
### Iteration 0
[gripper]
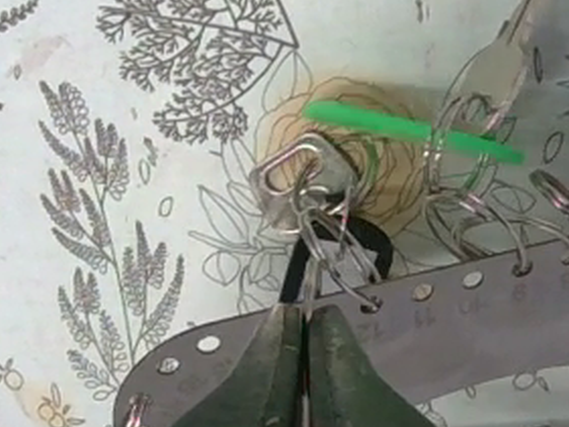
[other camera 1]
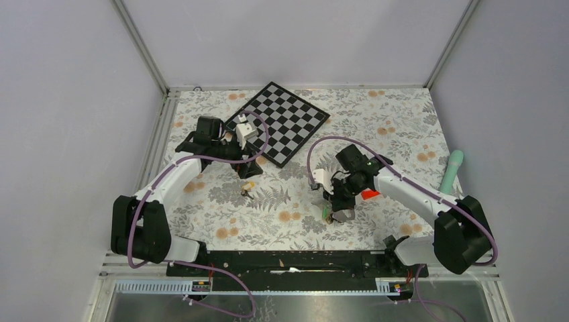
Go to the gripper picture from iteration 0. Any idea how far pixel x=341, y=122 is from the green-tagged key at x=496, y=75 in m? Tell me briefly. approx 0.036 metres

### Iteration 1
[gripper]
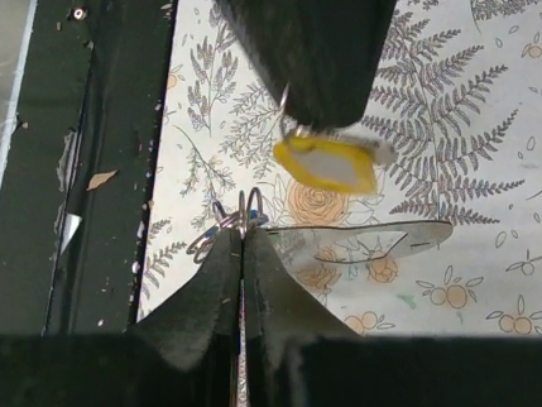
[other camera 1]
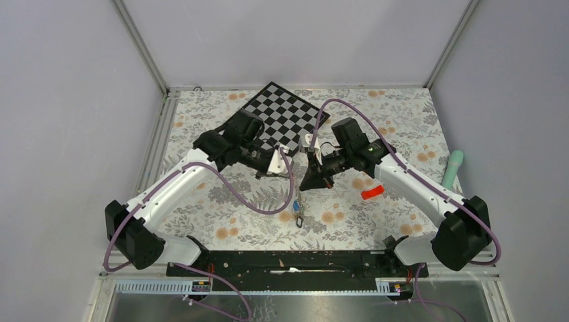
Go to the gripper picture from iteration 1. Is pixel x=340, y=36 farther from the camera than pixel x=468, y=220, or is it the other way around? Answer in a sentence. I think pixel x=468, y=220.
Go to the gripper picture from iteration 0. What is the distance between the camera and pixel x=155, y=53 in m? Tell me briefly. Maybe 0.208 metres.
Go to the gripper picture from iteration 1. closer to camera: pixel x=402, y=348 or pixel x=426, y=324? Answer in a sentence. Pixel x=402, y=348 sits closer.
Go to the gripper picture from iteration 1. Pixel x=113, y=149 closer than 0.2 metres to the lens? No.
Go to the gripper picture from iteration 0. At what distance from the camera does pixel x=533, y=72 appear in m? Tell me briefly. Somewhere near 0.191 metres.
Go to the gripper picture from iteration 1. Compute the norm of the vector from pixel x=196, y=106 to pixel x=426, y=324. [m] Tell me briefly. Just about 0.205 metres.
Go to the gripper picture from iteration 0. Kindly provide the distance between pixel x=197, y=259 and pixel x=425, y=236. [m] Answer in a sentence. It comes to 0.058 metres.
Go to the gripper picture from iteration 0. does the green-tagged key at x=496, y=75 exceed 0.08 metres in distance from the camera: Yes.
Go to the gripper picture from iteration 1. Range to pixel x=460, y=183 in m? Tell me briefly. Approximately 0.330 metres.
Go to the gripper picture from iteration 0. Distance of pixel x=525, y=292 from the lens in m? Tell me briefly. Maybe 0.168 metres.
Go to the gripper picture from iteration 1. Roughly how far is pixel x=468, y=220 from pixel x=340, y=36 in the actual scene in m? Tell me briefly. Roughly 0.252 metres.
